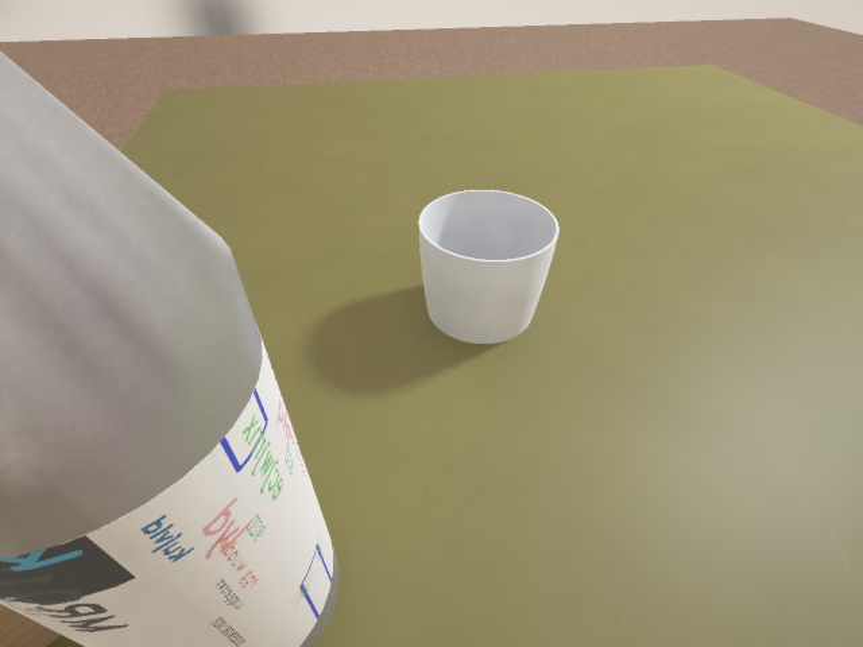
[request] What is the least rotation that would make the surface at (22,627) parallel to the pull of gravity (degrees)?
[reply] 0°.
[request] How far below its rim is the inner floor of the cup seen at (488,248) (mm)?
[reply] 60 mm.
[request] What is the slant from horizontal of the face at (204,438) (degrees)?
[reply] 90°.
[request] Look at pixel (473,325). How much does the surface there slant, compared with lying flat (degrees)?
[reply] 84°.
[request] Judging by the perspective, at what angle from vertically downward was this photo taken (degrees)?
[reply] 47°.
